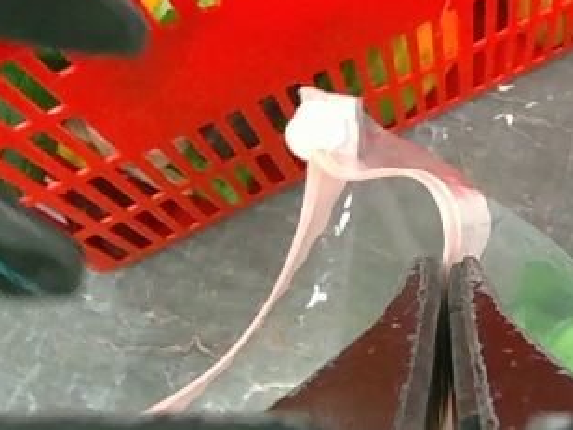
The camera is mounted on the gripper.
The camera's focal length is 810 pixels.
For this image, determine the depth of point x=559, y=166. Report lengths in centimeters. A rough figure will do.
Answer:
The depth is 47 cm.
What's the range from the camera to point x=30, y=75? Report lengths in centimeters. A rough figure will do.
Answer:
Looks like 34 cm.
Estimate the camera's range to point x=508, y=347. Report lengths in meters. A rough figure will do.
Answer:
It's 0.10 m away.
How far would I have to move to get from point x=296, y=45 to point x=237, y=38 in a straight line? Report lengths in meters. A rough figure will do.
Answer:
Around 0.03 m, point to point.
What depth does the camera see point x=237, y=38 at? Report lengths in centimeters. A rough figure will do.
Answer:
About 36 cm from the camera.
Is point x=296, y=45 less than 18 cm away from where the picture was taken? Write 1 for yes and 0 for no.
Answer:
0
